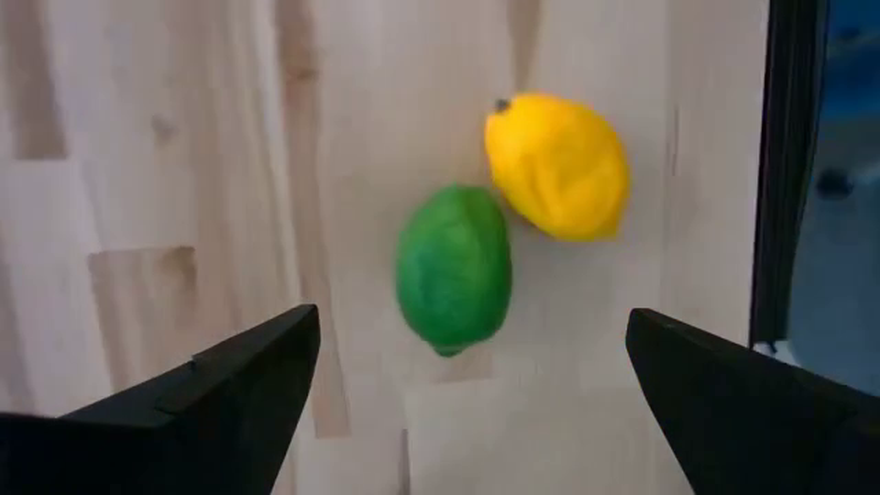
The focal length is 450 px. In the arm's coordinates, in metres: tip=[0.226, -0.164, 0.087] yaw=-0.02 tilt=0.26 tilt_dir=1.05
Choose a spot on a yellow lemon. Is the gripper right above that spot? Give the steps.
Yellow lemon: at (558, 164)
Going straight down, the gripper lands at: (454, 287)
Error right in the image ≈ 0.039 m
Error up in the image ≈ 0.044 m
Image right, in the arm's axes = (cos(yaw), sin(yaw)) = (cos(-0.02), sin(-0.02)) = (1.000, -0.020)
Image up, in the arm's axes = (-sin(yaw), cos(yaw)) = (0.020, 1.000)
Move = error right · image right + error up · image up = 0.039 · (1.000, -0.020) + 0.044 · (0.020, 1.000) = (0.040, 0.043) m
New position = tip + move = (0.226, -0.164) + (0.040, 0.043) = (0.266, -0.121) m
Length of the move = √(0.040² + 0.043²) = 0.059 m
Lined up (within 0.02 m)? 0.059 ≥ 0.02, so no
